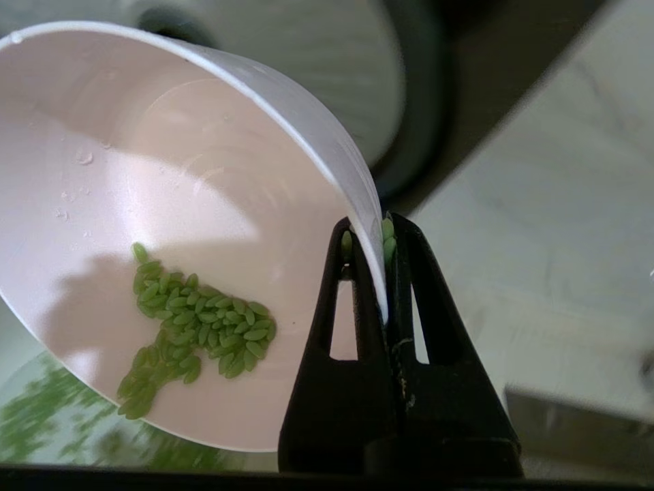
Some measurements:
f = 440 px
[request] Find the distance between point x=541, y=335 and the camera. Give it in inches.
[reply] Roughly 21.8 in
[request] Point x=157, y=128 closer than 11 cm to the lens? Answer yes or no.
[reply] No
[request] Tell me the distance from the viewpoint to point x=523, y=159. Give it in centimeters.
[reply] Roughly 39.3 cm
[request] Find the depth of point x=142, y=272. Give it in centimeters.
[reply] Roughly 20.7 cm
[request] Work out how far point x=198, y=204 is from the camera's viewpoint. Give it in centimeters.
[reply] Roughly 19.9 cm
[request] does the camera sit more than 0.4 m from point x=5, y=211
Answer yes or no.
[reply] No
